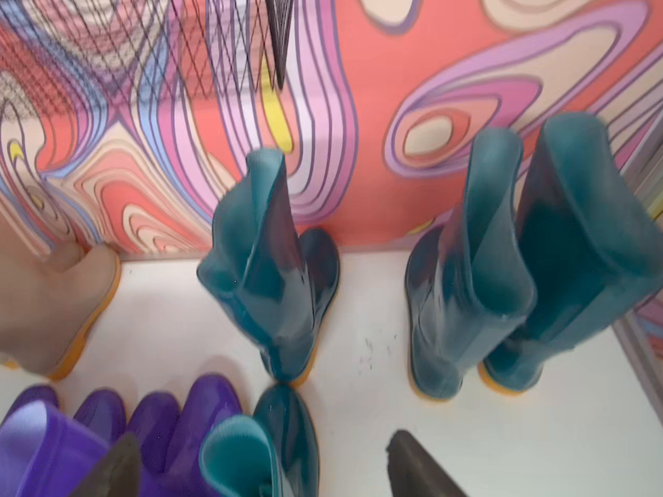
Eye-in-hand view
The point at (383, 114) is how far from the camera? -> Approx. 0.489 meters.
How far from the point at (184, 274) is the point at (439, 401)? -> Approx. 0.446 meters.
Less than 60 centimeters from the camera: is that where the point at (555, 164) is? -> Yep.
